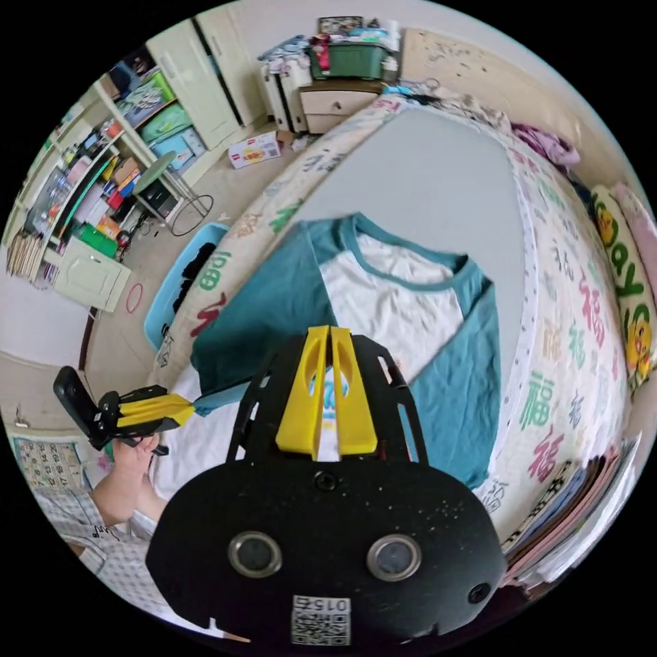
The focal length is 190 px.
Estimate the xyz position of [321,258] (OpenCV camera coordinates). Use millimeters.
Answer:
(-16, -129, 306)

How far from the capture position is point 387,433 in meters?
0.062

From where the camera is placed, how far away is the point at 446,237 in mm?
301

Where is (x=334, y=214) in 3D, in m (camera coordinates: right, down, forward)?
(0.006, -0.236, 0.334)

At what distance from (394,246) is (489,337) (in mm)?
221

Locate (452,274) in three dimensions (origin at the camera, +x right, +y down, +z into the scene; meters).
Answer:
(0.203, -0.103, 0.278)

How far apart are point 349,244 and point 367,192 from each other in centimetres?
16.6

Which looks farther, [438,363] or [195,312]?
[195,312]

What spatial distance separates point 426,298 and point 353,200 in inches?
9.77

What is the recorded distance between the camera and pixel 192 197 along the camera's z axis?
113.2 cm

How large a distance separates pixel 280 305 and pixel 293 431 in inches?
9.74

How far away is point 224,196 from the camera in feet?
3.503

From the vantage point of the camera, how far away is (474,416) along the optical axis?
230mm

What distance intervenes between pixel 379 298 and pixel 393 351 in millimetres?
83

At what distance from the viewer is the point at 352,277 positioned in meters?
0.295

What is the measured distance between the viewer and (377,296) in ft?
0.936

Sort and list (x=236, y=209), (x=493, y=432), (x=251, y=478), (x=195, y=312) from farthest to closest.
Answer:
(x=236, y=209) → (x=195, y=312) → (x=493, y=432) → (x=251, y=478)

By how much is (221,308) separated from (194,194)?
64.95 inches

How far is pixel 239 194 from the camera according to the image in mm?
1044

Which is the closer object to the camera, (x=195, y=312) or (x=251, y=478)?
(x=251, y=478)

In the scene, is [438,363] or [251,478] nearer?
[251,478]

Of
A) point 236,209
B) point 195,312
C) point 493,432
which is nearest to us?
point 493,432

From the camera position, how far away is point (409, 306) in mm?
277
